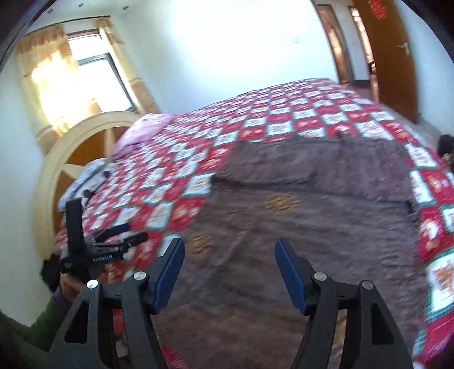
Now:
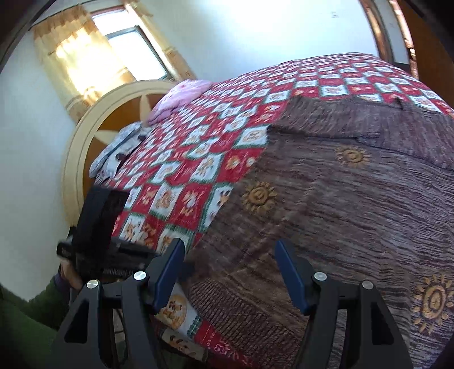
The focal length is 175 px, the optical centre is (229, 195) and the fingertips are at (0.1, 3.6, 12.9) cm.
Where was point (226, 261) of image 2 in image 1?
[175, 298]
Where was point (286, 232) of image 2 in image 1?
[218, 276]
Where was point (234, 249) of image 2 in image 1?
[180, 288]
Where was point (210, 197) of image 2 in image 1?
[160, 244]
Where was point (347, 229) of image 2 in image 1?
[269, 271]
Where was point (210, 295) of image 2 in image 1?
[165, 323]
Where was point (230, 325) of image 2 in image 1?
[181, 346]
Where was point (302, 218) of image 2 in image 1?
[232, 263]
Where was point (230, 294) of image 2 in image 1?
[179, 322]
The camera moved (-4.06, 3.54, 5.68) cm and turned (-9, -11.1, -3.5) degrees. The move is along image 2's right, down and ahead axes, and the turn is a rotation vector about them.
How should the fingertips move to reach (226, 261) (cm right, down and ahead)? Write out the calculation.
In image 1: (175, 298)
Lens distortion: too large to triangulate
Depth ≈ 20.3 cm
Right of the camera ≈ -0.3 cm
Down from the camera ≈ 8.1 cm
Offset = (right, down, depth) − fingertips = (-0.3, 8.1, 20.3) − (0.1, 3.6, 12.9) = (-0.4, 4.5, 7.4) cm
Would the fingertips close on that exact spot? no
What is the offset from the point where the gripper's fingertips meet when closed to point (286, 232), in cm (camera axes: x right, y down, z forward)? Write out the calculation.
In image 1: (218, 276)
Lens distortion: too large to triangulate
Depth ≈ 19.4 cm
Right of the camera ≈ 6.7 cm
Down from the camera ≈ 4.3 cm
Offset = (right, down, depth) − fingertips = (6.7, 4.3, 19.4) − (0.1, 3.6, 12.9) = (6.6, 0.7, 6.5) cm
Would the fingertips close on that exact spot? no
